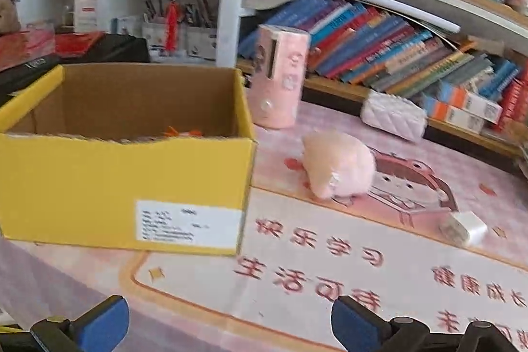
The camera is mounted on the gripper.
The z-distance from the camera to the bookshelf is 24.3 inches.
Comparing the small white charger and the white quilted pouch, the more distant object is the white quilted pouch.
Between the pink cylinder and the pink plush toy, the one that lies farther from the camera is the pink cylinder.
A string stretched from the pink plush toy at pixel [337, 165] to the white quilted pouch at pixel [393, 113] would measure 12.0 inches.
The width of the pink cylinder is 3.2 inches.
